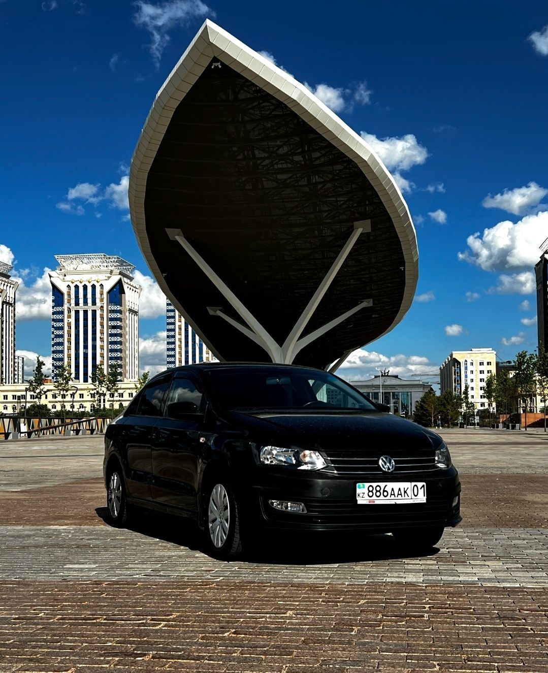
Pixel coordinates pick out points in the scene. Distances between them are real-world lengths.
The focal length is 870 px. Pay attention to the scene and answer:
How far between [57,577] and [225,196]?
35.6 m

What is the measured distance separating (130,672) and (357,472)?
111 inches

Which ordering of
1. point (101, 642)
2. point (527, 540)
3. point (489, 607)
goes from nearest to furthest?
point (101, 642) < point (489, 607) < point (527, 540)

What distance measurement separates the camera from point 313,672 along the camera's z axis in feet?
11.9

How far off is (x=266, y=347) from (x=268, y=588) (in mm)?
44145

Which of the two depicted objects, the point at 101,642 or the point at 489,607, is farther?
the point at 489,607

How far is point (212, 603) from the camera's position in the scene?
4.96m

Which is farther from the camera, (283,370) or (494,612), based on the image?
(283,370)

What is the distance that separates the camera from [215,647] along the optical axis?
13.2 ft

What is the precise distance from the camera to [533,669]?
3635 mm

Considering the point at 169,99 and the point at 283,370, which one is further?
the point at 169,99

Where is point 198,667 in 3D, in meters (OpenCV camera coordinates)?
(-0.32, 1.41, 3.71)

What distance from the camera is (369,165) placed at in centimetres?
3525

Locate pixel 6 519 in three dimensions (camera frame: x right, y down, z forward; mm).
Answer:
(-2921, 2005, 9562)

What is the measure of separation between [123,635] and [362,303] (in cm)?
5675

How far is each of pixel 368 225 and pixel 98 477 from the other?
28924mm

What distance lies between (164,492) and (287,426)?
66.8 inches

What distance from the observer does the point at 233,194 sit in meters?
40.4

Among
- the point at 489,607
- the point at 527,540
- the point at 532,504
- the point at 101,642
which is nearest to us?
the point at 101,642

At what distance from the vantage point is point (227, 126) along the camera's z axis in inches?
1336

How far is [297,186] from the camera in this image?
39.7 m

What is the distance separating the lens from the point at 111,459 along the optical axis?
9023mm

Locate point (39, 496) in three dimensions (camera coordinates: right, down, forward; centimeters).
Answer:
(-334, 228, 1244)
